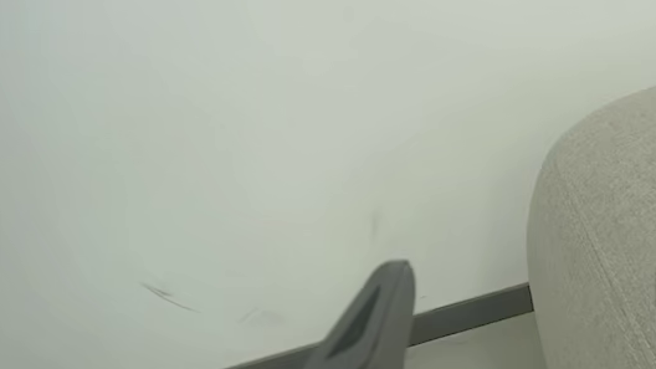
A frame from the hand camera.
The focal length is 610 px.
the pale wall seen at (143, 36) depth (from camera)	26.6 in.
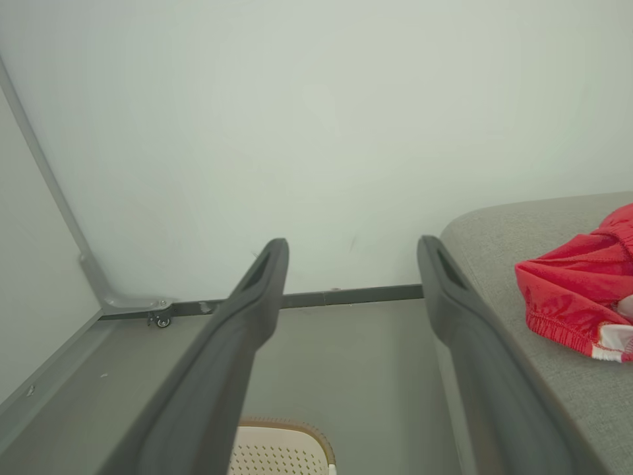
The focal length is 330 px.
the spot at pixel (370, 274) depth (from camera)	35.1 in.
